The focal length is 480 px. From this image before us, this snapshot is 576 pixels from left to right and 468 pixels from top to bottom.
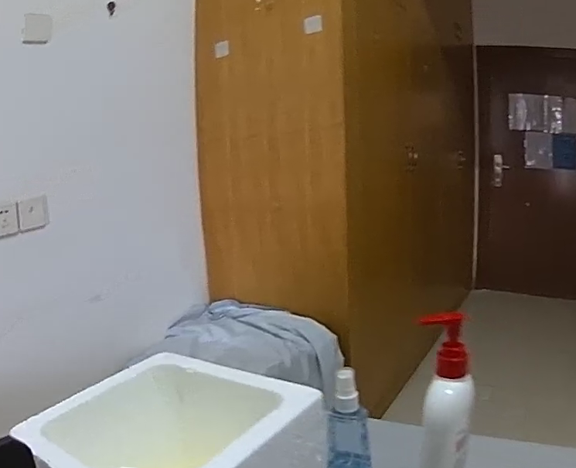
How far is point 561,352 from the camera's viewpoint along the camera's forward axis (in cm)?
235.1

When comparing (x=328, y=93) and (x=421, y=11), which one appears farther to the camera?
(x=421, y=11)

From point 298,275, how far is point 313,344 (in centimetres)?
26.0

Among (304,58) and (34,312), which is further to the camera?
(304,58)

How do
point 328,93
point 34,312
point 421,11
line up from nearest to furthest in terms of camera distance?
point 34,312
point 328,93
point 421,11

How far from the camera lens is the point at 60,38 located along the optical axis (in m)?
1.199

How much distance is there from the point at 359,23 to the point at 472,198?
245.2 cm

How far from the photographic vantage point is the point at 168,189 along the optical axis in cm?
162.6

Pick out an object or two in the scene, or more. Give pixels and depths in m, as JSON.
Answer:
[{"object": "blue spray bottle", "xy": [348, 436], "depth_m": 0.432}]

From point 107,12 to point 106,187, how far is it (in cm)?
57.2

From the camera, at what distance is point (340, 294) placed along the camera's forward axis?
153.9 centimetres

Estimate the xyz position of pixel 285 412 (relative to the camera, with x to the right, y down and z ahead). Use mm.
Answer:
(-3, 119, 303)

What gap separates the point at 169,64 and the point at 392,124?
875 millimetres

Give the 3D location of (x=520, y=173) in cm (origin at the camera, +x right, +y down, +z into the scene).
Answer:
(179.4, -54.5, 341.2)

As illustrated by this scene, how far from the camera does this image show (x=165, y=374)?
0.403m

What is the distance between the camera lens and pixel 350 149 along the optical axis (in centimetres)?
149.6

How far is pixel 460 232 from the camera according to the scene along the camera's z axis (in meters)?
3.149

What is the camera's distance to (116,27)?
4.492ft
